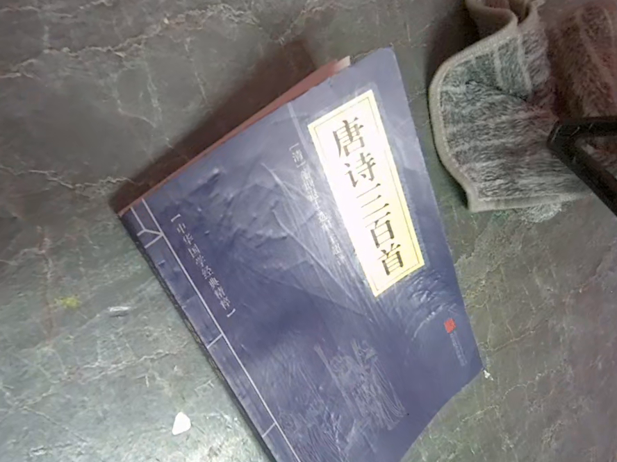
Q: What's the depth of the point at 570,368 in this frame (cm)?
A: Approximately 40.4 centimeters.
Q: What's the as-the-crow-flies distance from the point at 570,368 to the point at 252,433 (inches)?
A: It's about 11.2 inches.
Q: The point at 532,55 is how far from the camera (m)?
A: The depth is 0.313 meters.
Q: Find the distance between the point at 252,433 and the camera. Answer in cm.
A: That's 21.9 centimeters.
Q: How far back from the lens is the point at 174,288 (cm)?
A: The point at 174,288 sits about 18.8 centimeters away.
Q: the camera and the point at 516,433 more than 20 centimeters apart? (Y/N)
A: Y
